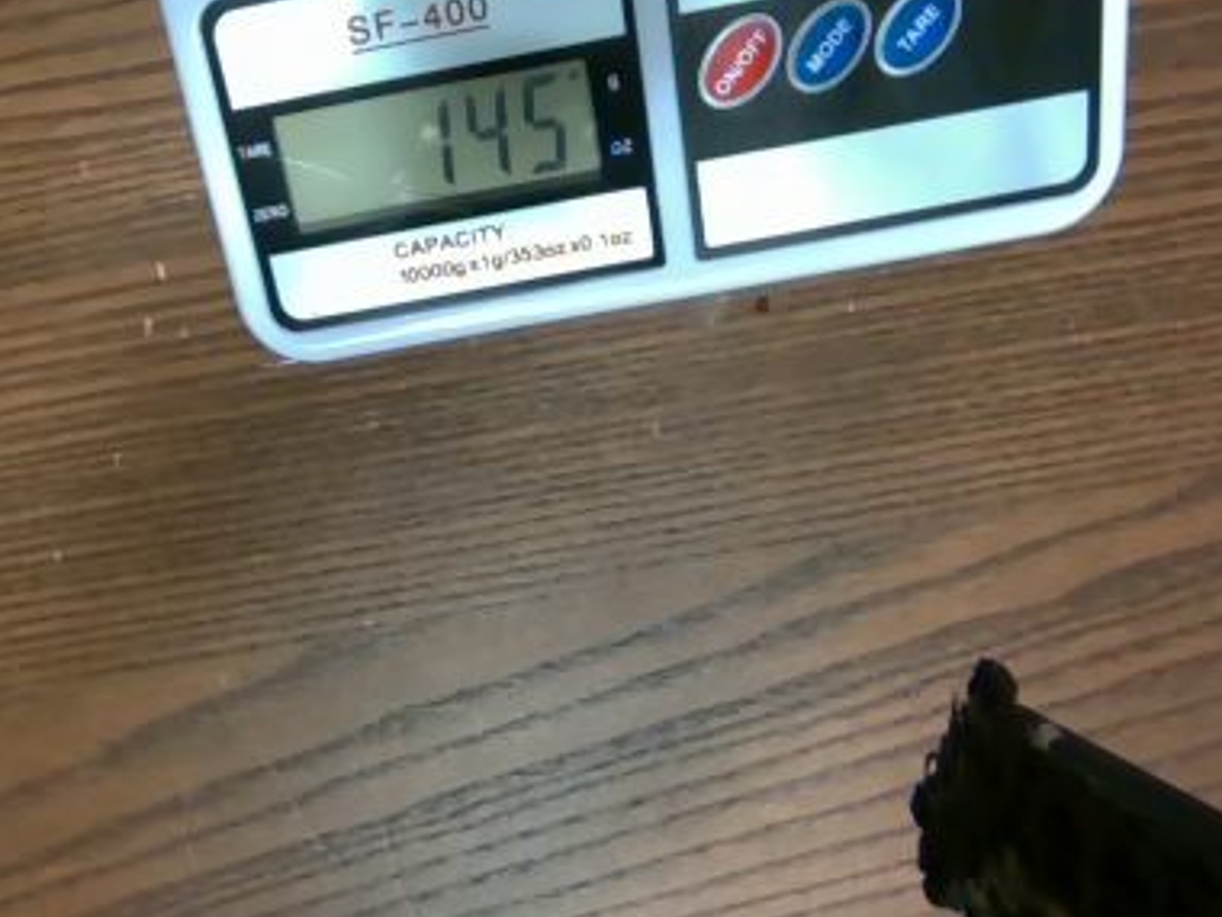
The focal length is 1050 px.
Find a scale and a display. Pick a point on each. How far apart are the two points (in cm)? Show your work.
Scale: at (631, 53), depth ≈ 16.8 cm
Display: at (416, 149), depth ≈ 17.3 cm
Difference in the image plane ≈ 3.8 cm
Depth difference = 17.3 - 16.8 = 0.5 cm
Straight-line distance = √(difference in the image plane² + depth difference²) = √(3.8² + 0.5²) = 3.8 cm
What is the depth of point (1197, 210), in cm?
19.1
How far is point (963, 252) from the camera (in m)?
0.194
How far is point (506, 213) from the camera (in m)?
0.177
